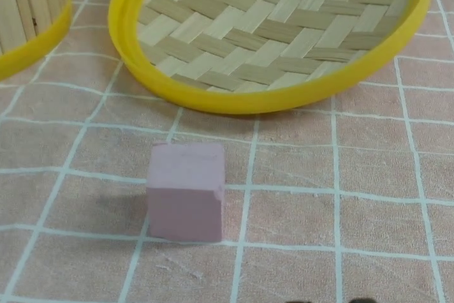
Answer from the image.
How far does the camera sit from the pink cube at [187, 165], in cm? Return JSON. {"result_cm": 27.1}
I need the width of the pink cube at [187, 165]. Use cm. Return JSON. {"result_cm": 3.4}
